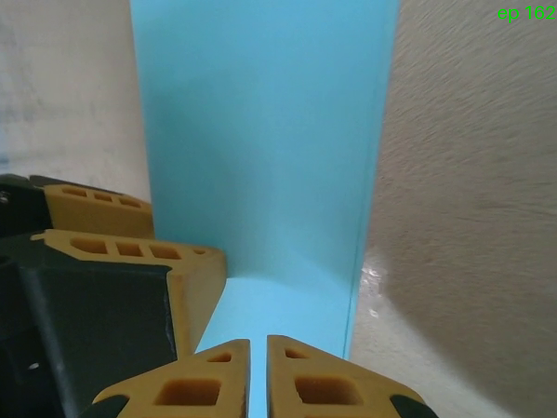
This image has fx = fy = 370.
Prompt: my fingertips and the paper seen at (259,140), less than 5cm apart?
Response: No.

